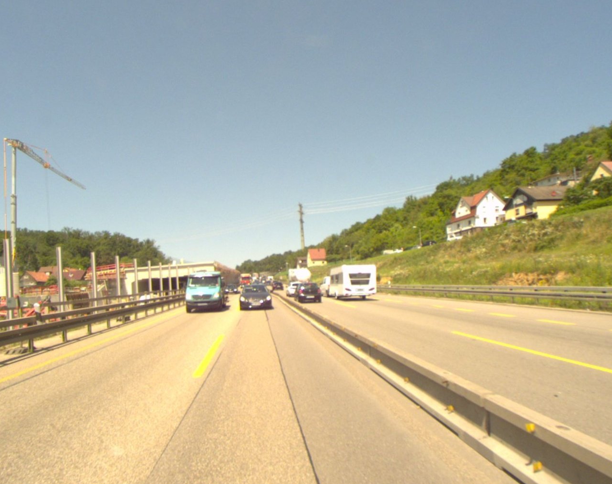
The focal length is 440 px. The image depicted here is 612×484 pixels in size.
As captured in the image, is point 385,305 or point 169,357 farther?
point 385,305

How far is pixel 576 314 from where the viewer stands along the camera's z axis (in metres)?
17.7

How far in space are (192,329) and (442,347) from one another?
8942 mm

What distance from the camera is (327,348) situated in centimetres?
1061

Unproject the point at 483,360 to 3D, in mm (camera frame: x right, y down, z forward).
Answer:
(3411, 2371, 8889)

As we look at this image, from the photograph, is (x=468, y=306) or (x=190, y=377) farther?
(x=468, y=306)

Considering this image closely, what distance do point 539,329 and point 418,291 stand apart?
22.2 metres

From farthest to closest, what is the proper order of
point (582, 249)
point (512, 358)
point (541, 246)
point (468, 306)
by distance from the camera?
point (541, 246) → point (582, 249) → point (468, 306) → point (512, 358)

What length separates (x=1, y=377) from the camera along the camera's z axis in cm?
772

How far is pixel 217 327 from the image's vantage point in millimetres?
15912

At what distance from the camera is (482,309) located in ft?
70.6

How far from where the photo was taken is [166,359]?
9399mm

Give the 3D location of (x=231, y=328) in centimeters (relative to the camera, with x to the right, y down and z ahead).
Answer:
(-282, 317, 1549)

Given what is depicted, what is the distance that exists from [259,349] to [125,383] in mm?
3978

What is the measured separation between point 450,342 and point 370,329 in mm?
3347

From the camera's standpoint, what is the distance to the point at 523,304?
869 inches

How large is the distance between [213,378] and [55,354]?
567 centimetres

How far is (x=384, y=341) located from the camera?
1166 cm

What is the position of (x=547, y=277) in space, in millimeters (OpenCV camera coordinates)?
(15236, 2417, 30158)

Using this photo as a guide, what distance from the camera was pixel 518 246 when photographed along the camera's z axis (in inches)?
2315

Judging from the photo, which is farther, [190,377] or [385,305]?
[385,305]

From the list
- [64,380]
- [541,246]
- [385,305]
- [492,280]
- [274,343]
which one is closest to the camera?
[64,380]

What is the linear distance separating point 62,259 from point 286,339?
1619 centimetres
